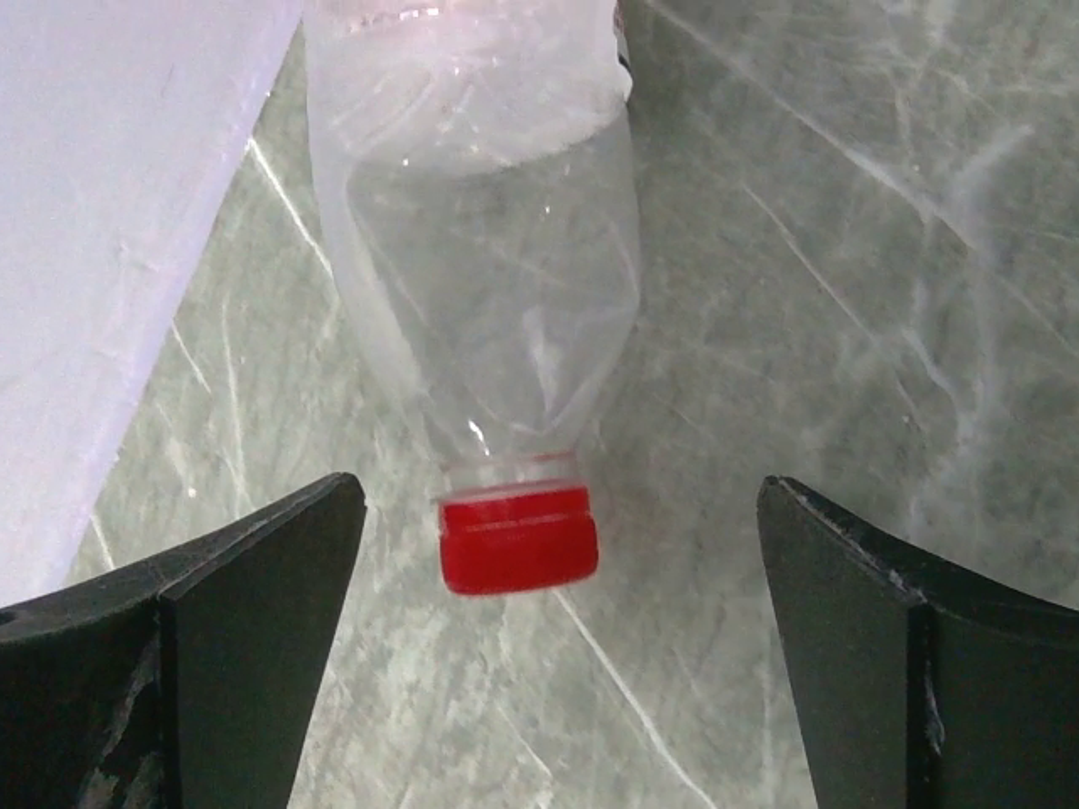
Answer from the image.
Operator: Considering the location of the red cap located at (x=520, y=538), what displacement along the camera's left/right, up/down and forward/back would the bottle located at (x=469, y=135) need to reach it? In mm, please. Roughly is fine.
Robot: 11 mm right, 77 mm down, 7 mm back
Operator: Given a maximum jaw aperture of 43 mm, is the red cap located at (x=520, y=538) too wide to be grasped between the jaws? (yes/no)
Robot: No
